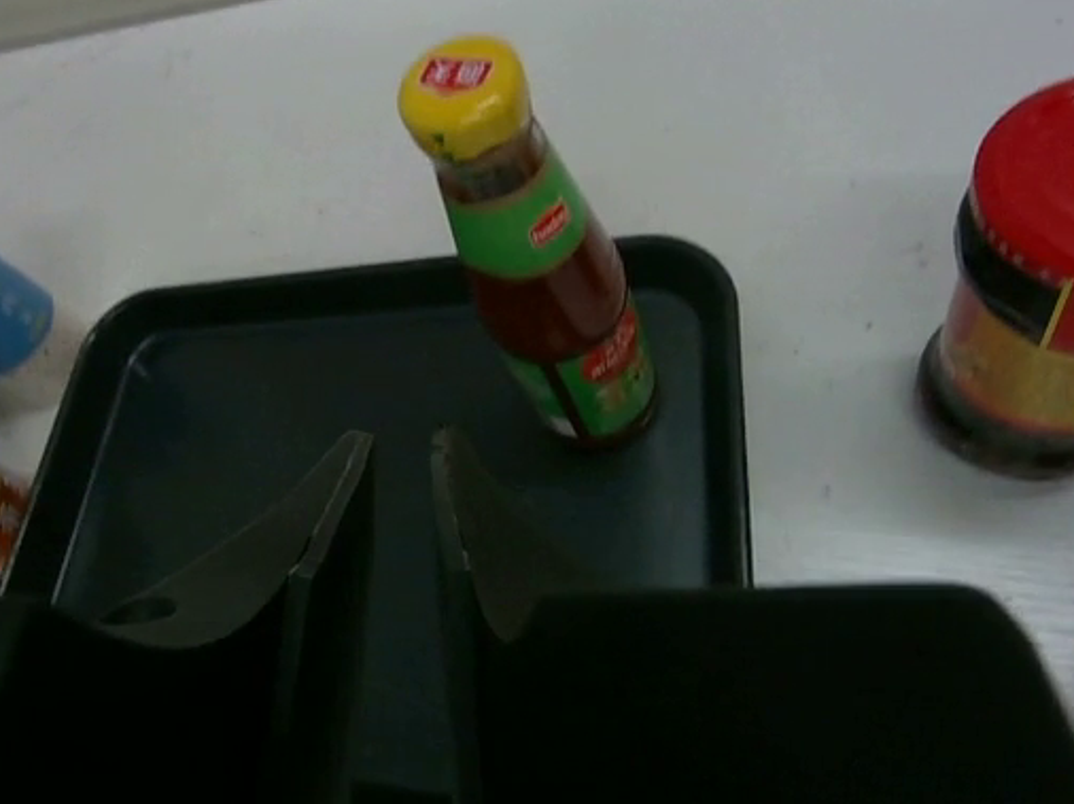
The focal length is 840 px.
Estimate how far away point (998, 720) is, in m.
0.030
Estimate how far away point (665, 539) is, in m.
0.322
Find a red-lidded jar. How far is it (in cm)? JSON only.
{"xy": [1013, 365], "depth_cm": 23.3}
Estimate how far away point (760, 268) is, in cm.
36.4
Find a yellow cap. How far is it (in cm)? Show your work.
Location: (461, 94)
Edges: (407, 129), (521, 66)
Apparent size = √((521 − 407)² + (129 − 66)²) = 130 px
Actual size ≈ 3.2 cm
Distance from the camera = focal length × actual size / apparent size = 840 × 3.2 / 130 = 20.7 cm
